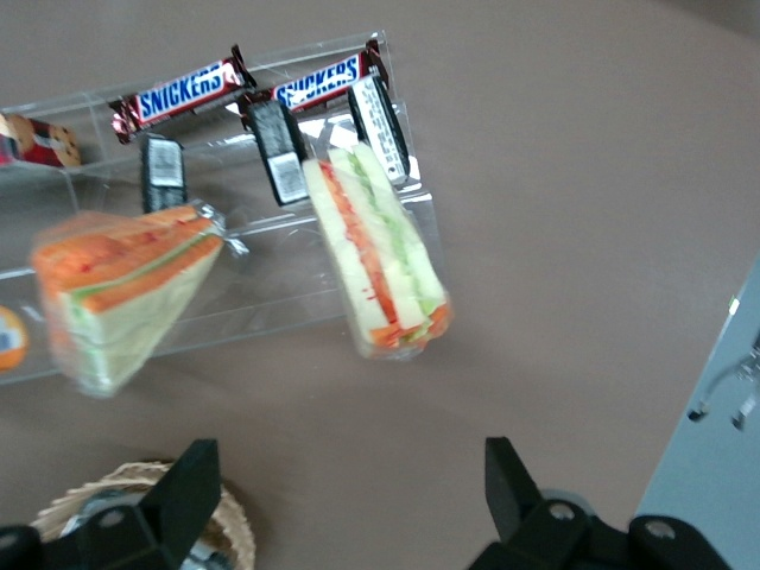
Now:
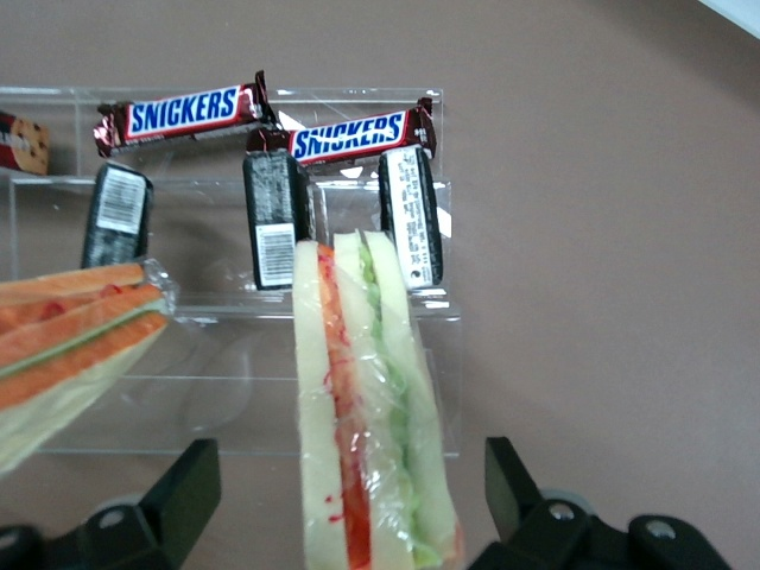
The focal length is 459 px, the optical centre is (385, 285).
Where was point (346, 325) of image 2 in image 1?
[351, 203]
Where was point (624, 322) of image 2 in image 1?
[567, 192]
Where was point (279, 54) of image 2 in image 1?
[244, 28]
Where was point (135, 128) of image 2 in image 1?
[146, 114]
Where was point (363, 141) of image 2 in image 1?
[330, 86]
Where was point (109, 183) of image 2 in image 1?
[153, 150]
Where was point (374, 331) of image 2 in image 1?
[371, 202]
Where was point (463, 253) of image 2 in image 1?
[429, 163]
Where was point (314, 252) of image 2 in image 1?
[316, 164]
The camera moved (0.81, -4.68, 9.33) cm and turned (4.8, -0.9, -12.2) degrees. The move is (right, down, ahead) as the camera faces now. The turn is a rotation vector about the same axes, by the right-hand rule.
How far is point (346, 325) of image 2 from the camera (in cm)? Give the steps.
Same point in image 1: (351, 203)
Lens distortion: small
Corrected for the turn = (351, 203) rotated by (-4.8, 0.9, 12.2) degrees = (372, 237)
Parallax in y = 237 - 325 = -88 px
Pixels from centre = 237 - 285 = -48 px
Depth = (focal length * move down - pixels from centre * move ahead) / parallax = (459 * (-4.68) - (-48) * 9.33) / (-88) = (-2148.12 - (-447.84)) / (-88) = -1700.28 / (-88) = 19.3 cm
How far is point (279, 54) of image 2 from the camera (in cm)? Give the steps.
Same point in image 1: (244, 28)
Lens distortion: small
Corrected for the turn = (244, 28) rotated by (-4.8, 0.9, 12.2) degrees = (308, 55)
Parallax in x = 308 - 279 = 29 px
Pixels from centre = 308 - 385 = -77 px
Depth = (focal length * move right - pixels from centre * move ahead) / parallax = (459 * 0.81 - (-77) * 9.33) / 29 = (371.79 - (-718.41)) / 29 = 1090.2 / 29 = 37.6 cm
